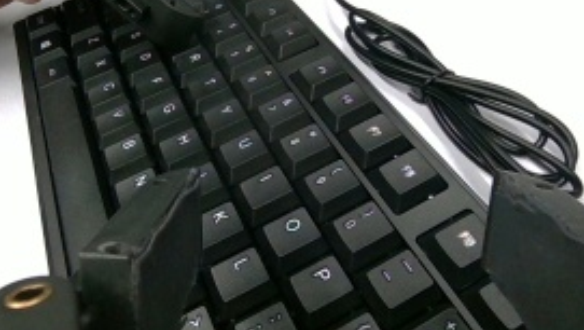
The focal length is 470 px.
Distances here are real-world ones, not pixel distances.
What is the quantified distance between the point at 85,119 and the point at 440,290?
0.151 m

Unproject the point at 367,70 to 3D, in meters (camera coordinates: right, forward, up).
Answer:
(0.034, 0.210, 0.042)

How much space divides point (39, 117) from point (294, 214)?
0.411 ft

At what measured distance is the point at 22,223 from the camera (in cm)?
17.9

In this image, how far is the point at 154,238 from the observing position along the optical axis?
0.227 feet

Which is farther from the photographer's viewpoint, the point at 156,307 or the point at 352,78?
the point at 352,78

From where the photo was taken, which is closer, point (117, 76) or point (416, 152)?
point (416, 152)

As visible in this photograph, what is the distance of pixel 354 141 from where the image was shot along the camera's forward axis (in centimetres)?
15.7

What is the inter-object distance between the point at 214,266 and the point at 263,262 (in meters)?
0.015

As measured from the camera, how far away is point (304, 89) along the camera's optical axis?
0.180 m

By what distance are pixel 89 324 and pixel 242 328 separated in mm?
67

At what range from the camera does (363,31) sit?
0.211m

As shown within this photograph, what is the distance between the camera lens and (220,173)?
16.6 cm

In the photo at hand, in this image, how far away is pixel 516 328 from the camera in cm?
11.3

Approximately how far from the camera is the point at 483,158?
0.165 meters

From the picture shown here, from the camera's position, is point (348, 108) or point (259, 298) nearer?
point (259, 298)

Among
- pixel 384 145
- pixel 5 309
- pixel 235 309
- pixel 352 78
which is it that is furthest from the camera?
pixel 352 78

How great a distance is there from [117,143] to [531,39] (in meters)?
0.183

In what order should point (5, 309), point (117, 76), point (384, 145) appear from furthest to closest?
point (117, 76) > point (384, 145) > point (5, 309)

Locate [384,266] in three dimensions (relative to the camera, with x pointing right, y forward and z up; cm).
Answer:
(2.5, 12.8, -2.8)

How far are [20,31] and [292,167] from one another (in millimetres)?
179

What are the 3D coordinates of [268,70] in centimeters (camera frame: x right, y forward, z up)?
(-0.9, 18.6, 3.8)

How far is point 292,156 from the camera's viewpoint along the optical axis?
157 mm
